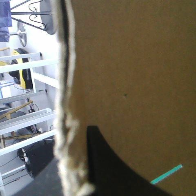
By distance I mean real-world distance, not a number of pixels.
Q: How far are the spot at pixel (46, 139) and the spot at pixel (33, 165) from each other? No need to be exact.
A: ~0.3 m
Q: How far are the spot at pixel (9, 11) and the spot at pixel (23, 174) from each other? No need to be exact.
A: ~2.0 m
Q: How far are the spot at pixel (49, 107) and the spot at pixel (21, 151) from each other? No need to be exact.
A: ~1.0 m
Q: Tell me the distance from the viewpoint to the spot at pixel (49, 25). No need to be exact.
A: ~2.5 m
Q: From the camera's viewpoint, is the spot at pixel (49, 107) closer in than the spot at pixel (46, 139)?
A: no
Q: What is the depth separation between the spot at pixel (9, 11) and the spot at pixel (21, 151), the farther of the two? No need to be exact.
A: ~0.4 m
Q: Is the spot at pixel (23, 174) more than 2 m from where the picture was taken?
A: yes
